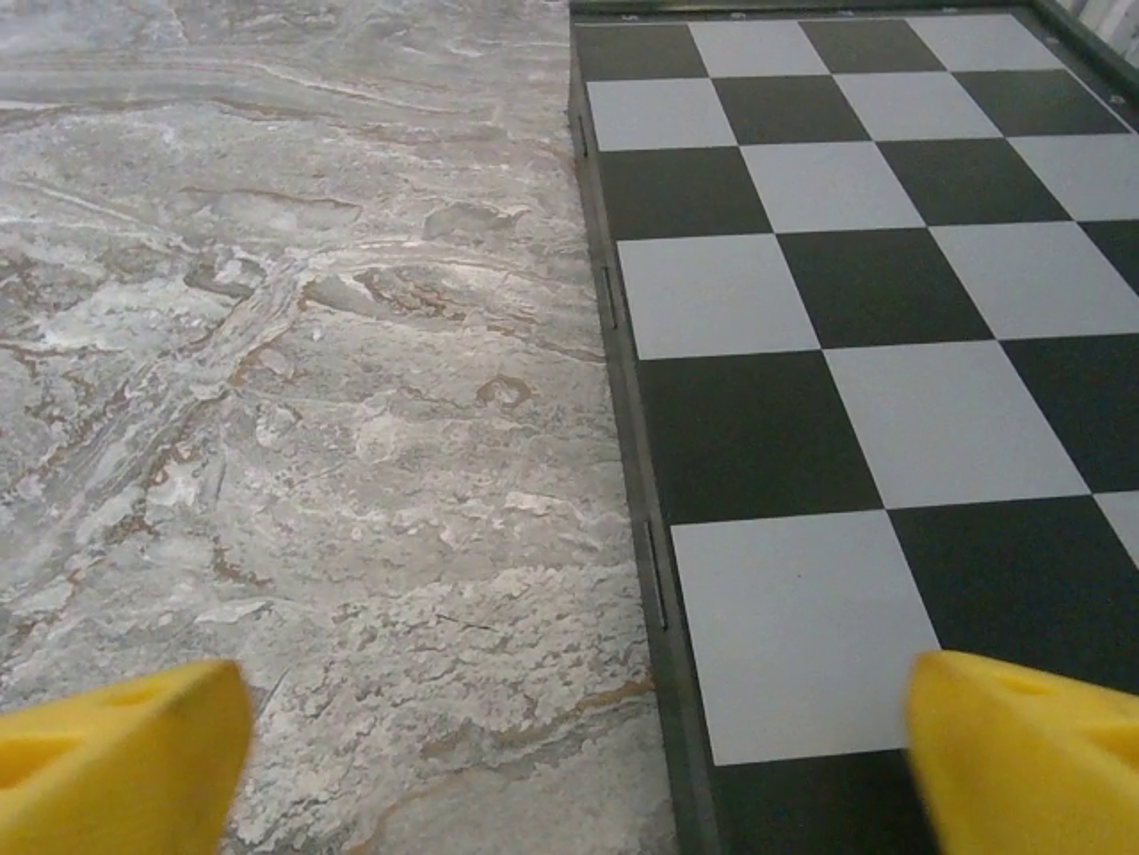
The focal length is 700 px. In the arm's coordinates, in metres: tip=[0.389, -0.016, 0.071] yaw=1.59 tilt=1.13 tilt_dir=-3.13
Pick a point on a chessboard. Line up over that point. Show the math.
Chessboard: pixel (855, 266)
Spot straight below the gripper: (576, 786)
Gap right in the picture ≈ 0.067 m
Gap up in the picture ≈ 0.104 m
Picture right, in the arm's axes = (cos(yaw), sin(yaw)) = (cos(1.59), sin(1.59)) = (-0.019, 1.000)
Picture up, in the arm's axes = (-sin(yaw), cos(yaw)) = (-1.000, -0.019)
Move = gap right × picture right + gap up × picture up = 0.067 × (-0.019, 1.000) + 0.104 × (-1.000, -0.019) = (-0.105, 0.065) m
New position = tip + move = (0.389, -0.016) + (-0.105, 0.065) = (0.284, 0.049) m
Length of the move = √((-0.105)² + 0.065²) = 0.123 m
Lined up before the move (within 0.02 m)? 0.123 ≥ 0.02, so no
